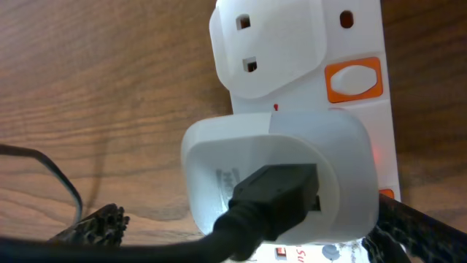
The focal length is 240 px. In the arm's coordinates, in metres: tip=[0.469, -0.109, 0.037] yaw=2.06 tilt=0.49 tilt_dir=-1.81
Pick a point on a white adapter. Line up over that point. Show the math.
White adapter: at (352, 161)
Where the gripper would land: (230, 217)
Error right in the image ≈ 0.041 m
Error up in the image ≈ 0.029 m
Image right, in the arm's axes = (cos(yaw), sin(yaw)) = (cos(2.06), sin(2.06)) = (-0.470, 0.883)
Image up, in the arm's axes = (-sin(yaw), cos(yaw)) = (-0.883, -0.470)
Move = error right × image right + error up × image up = 0.041 × (-0.470, 0.883) + 0.029 × (-0.883, -0.470) = (-0.045, 0.023) m
New position = tip + move = (0.469, -0.109) + (-0.045, 0.023) = (0.424, -0.086) m
Length of the move = √((-0.045)² + 0.023²) = 0.051 m
Already lined up (within 0.02 m)? 0.051 ≥ 0.02, so no
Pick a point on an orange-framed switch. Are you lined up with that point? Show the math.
Orange-framed switch: at (354, 79)
Where the gripper would land: (230, 217)
Error right in the image ≈ 0.043 m
Error up in the image ≈ 0.055 m
Image right, in the arm's axes = (cos(yaw), sin(yaw)) = (cos(2.06), sin(2.06)) = (-0.470, 0.883)
Image up, in the arm's axes = (-sin(yaw), cos(yaw)) = (-0.883, -0.470)
Move = error right × image right + error up × image up = 0.043 × (-0.470, 0.883) + 0.055 × (-0.883, -0.470) = (-0.069, 0.012) m
New position = tip + move = (0.469, -0.109) + (-0.069, 0.012) = (0.400, -0.097) m
Length of the move = √((-0.069)² + 0.012²) = 0.070 m
Lined up (within 0.02 m)? 0.070 ≥ 0.02, so no
